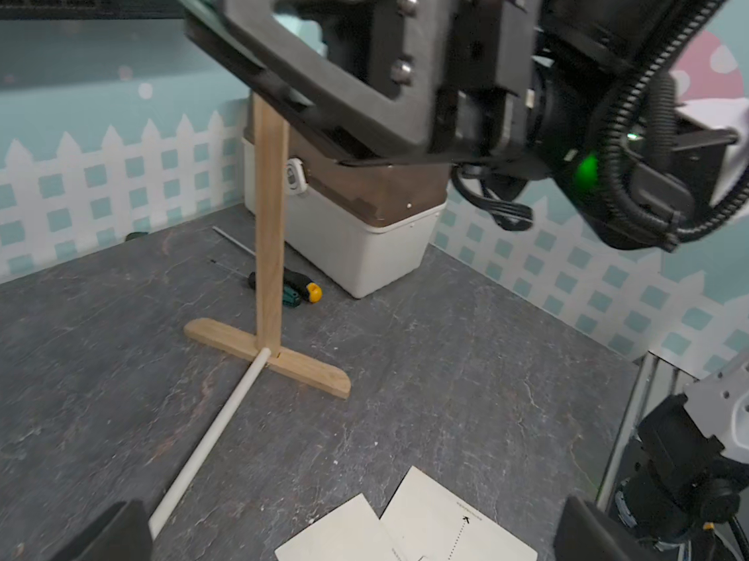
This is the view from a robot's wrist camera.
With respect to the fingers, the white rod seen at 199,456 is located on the left.
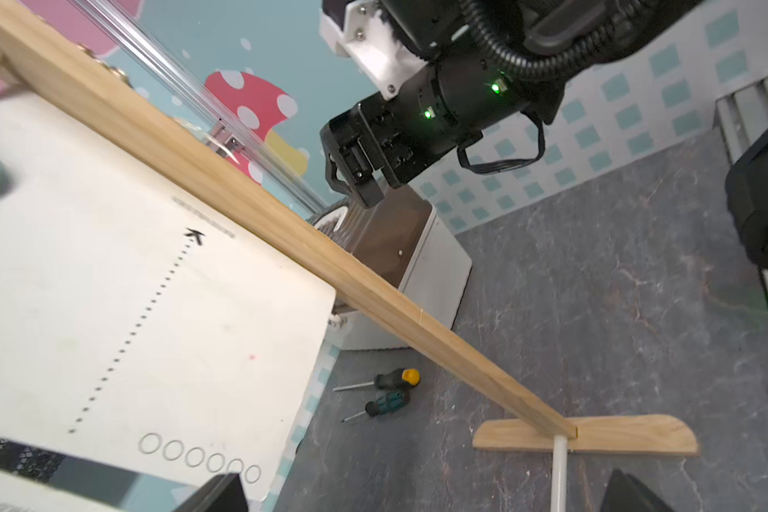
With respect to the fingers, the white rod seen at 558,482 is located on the right.
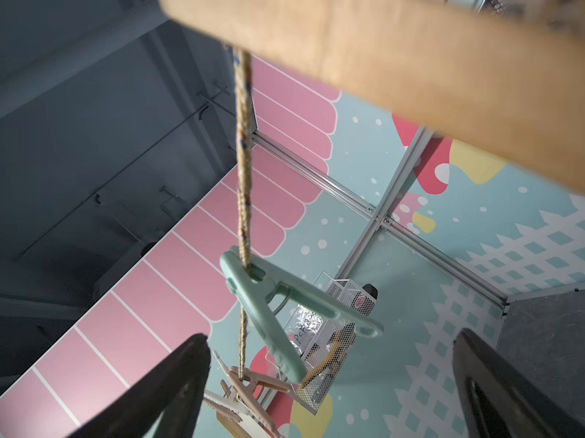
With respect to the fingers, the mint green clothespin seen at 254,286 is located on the left.
